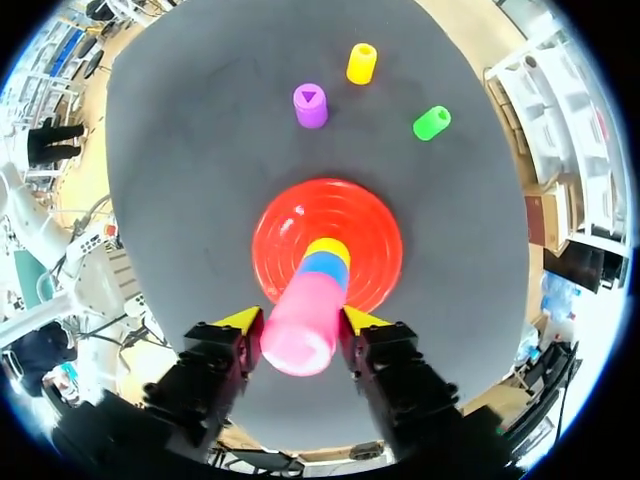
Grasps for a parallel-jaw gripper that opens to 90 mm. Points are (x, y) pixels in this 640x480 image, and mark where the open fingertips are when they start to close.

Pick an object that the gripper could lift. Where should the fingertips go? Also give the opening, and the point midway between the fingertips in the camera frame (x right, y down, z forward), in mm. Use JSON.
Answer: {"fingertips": [[416, 108], [441, 141]], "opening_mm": 47, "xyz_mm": [138, -124, 189]}

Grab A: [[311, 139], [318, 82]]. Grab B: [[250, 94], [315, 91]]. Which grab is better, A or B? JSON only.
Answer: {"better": "A", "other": "finger_hits_object"}

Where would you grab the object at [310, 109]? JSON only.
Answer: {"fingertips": [[287, 113], [335, 105]]}

